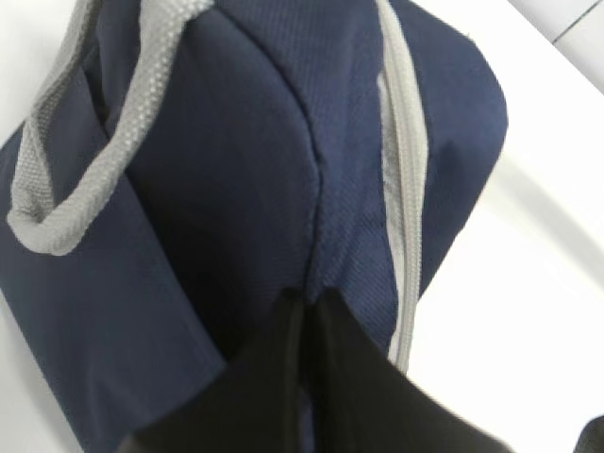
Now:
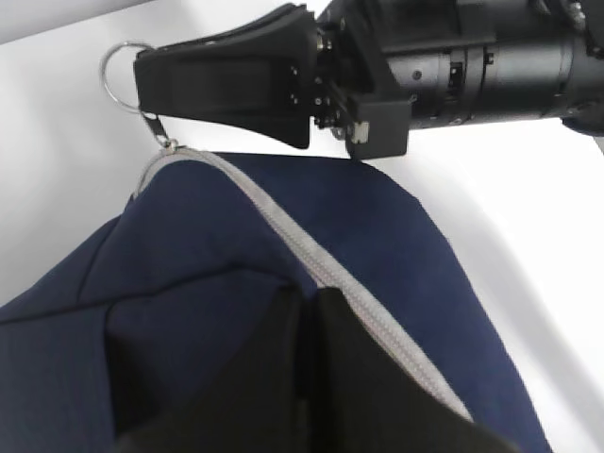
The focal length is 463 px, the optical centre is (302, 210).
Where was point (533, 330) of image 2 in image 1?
[544, 213]
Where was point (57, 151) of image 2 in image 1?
[52, 46]
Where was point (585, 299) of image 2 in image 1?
[595, 190]
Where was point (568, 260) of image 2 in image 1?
[569, 156]
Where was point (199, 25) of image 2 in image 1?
out of view
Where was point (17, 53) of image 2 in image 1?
out of view
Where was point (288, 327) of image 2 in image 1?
on the gripper
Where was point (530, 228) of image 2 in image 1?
[524, 127]
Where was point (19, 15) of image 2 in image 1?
out of view
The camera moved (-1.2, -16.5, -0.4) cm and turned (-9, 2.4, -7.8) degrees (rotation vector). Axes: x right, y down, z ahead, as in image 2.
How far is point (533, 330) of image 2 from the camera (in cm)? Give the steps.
Same point in image 1: (544, 213)
Lens distortion: small
Corrected for the turn = (544, 213) rotated by (9, -2.4, 7.8) degrees = (523, 172)
Shift in y = 172 − 330 = -158 px
Pixels from centre = 172 − 210 = -38 px
Depth = (focal length × move down − pixels from centre × move ahead) ÷ shift = (463 × (-16.5) − (-38) × (-0.4)) ÷ (-158) = (-7639.5 − 15.2) ÷ (-158) = -7654.7 ÷ (-158) = 48.4 cm
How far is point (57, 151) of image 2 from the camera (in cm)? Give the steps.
Same point in image 1: (52, 46)
Lens distortion: small
Corrected for the turn = (52, 46) rotated by (9, -2.4, 7.8) degrees = (38, -85)
Shift in y = -85 − 151 = -236 px
Pixels from centre = -85 − 210 = -295 px
Depth = (focal length × move down − pixels from centre × move ahead) ÷ shift = (463 × (-16.5) − (-295) × (-0.4)) ÷ (-236) = (-7639.5 − 118) ÷ (-236) = -7757.5 ÷ (-236) = 32.9 cm
